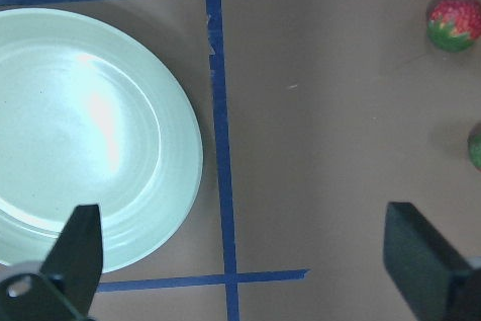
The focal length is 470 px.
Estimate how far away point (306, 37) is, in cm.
30.7
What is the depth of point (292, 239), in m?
0.368
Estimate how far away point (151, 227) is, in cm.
34.2
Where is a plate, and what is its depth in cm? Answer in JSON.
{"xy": [39, 111], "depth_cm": 32.0}
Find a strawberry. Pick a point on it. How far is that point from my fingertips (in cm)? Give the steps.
Where the fingertips would meet: at (241, 214), depth: about 15.9 cm
Strawberry: at (457, 22), depth: about 27.8 cm
Ahead = object depth - fingertip depth = 27.8 - 15.9 = 11.9 cm
Right of the fingertips: about 13.6 cm
Down from the fingertips: about -8.4 cm
Straight-line distance = sqrt(ahead^2 + right^2 + down^2) = sqrt(11.9^2 + 13.6^2 + (-8.4)^2) = 19.9 cm
